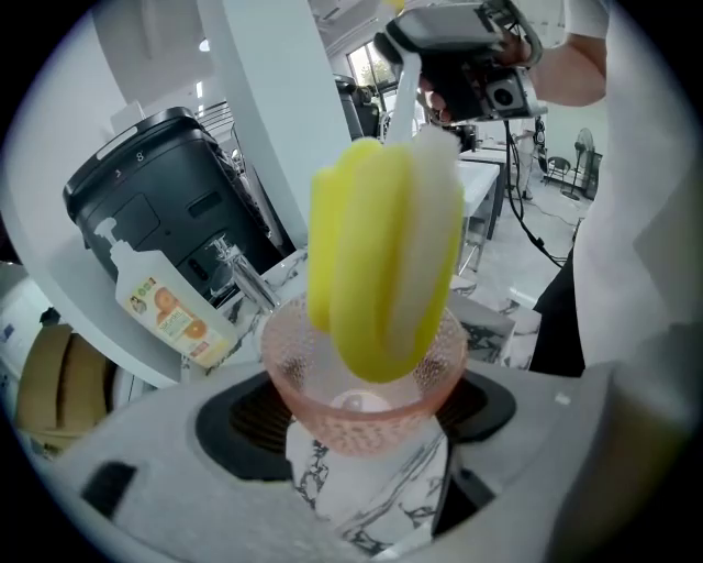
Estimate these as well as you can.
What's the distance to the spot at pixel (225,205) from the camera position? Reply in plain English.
Maybe 460 mm.
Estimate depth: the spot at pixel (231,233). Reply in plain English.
I'd say 498 mm.
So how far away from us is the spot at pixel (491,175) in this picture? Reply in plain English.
It's 558 mm away.
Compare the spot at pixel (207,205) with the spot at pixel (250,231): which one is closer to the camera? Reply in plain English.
The spot at pixel (207,205) is nearer.
